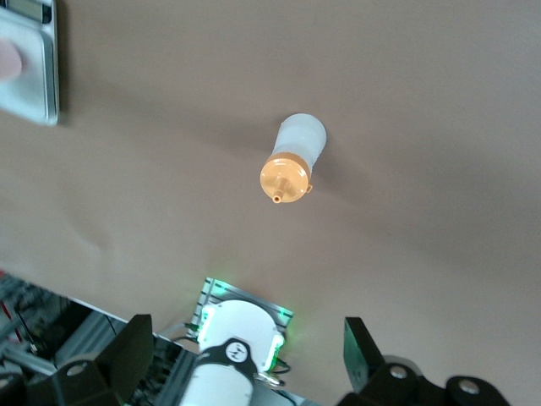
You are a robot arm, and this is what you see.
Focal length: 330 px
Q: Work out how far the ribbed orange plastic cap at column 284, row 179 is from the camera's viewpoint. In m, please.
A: 0.348
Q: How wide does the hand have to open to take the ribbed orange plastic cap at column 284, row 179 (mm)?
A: 54
